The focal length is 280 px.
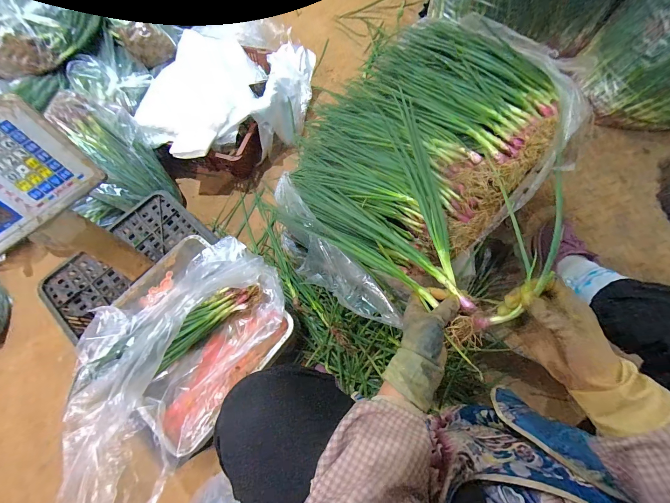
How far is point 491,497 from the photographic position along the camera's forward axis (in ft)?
0.979

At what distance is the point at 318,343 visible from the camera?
720mm

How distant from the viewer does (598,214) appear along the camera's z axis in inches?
28.47

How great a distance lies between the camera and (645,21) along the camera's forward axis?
2.246 ft

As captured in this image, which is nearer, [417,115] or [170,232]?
[417,115]

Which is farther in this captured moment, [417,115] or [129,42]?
[129,42]

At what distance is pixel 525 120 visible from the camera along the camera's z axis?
18.17 inches

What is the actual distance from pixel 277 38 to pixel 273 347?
1.015m

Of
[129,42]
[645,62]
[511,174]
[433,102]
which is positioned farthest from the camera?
[129,42]

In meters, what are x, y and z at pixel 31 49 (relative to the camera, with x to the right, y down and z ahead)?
(-0.820, -0.546, 0.761)

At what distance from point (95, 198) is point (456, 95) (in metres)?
0.955

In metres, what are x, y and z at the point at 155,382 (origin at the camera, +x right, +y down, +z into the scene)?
(-0.326, 0.239, 0.512)

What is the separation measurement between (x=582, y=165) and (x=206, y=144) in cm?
102.1

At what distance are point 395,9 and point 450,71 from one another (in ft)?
3.384

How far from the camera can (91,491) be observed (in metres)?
0.359

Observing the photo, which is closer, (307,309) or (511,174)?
(511,174)

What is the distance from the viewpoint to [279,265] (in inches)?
32.22

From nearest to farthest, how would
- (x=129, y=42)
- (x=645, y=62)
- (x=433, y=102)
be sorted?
1. (x=433, y=102)
2. (x=645, y=62)
3. (x=129, y=42)

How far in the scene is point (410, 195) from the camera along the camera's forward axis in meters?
0.459

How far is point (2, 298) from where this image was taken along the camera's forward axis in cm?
79.2

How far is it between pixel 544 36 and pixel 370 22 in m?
0.683

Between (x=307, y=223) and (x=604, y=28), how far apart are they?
39.65 inches

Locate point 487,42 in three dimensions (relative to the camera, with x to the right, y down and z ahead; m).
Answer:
(0.278, -0.380, 0.513)
